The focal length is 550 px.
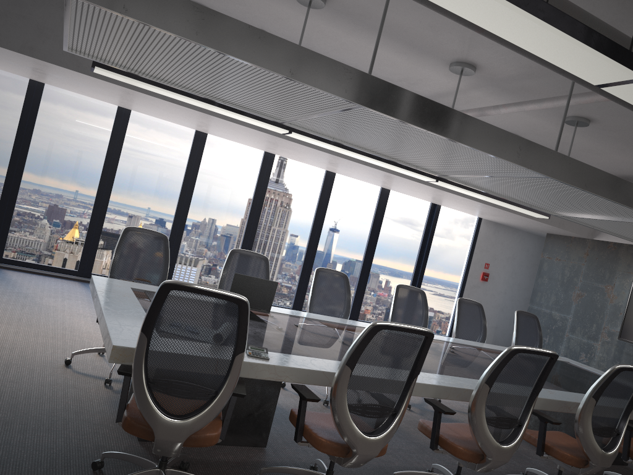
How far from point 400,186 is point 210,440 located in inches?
265

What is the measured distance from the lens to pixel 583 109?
218 inches

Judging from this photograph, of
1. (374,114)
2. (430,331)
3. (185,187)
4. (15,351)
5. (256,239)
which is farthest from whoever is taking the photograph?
(256,239)

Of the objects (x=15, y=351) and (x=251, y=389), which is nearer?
(x=251, y=389)

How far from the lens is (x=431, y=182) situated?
22.4 feet

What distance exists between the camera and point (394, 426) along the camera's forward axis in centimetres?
290

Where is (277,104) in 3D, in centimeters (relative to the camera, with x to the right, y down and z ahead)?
(-27, -94, 389)

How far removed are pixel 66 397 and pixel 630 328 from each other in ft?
26.5

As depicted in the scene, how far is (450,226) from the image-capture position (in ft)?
34.6

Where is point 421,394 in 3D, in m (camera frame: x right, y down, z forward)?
(0.65, 0.98, 3.40)

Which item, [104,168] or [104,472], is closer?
[104,472]

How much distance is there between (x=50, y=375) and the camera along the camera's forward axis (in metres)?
4.06

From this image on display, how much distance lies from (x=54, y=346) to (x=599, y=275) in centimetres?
838

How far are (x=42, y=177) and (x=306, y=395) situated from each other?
618 centimetres

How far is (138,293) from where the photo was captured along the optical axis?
13.2ft

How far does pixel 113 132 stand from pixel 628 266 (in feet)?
27.1

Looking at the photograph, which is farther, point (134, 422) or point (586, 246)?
point (586, 246)

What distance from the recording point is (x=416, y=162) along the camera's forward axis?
4.89 metres

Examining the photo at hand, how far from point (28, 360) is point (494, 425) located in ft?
11.2

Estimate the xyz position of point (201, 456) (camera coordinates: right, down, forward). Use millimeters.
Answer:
(-703, 1339, 3359)

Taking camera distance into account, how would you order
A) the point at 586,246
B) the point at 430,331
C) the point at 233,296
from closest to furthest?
the point at 233,296, the point at 430,331, the point at 586,246

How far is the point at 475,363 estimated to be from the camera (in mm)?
4643

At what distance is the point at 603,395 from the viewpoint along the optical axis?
3.69m
